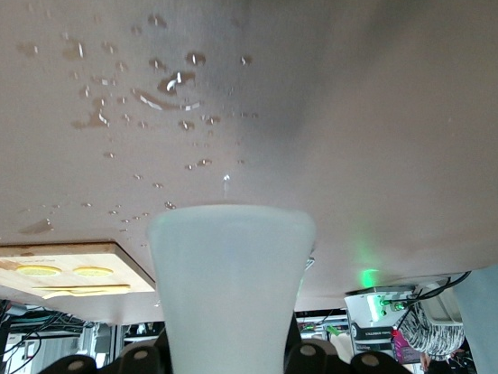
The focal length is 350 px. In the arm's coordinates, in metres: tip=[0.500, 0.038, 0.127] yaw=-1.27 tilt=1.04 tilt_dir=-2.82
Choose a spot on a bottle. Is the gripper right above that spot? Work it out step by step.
Bottle: pixel (229, 289)
Going straight down, the gripper lands at: (229, 93)
Offset right in the picture ≈ 0.000 m
Offset up in the picture ≈ 0.043 m (measured in the arm's xy plane; from this camera angle, the point appears below the landing spot)
Picture right, in the arm's axes = (cos(yaw), sin(yaw)) = (cos(-1.27), sin(-1.27)) = (0.296, -0.955)
Picture up, in the arm's axes = (-sin(yaw), cos(yaw)) = (0.955, 0.296)
Move = offset right · picture right + offset up · picture up = 0.000 · (0.296, -0.955) + 0.043 · (0.955, 0.296) = (0.041, 0.013) m
Target = tip + move = (0.500, 0.038) + (0.041, 0.013) = (0.541, 0.051) m
Distance to move = √(0.041² + 0.013²) = 0.043 m
Lined up (within 0.02 m)? 0.043 ≥ 0.02, so no
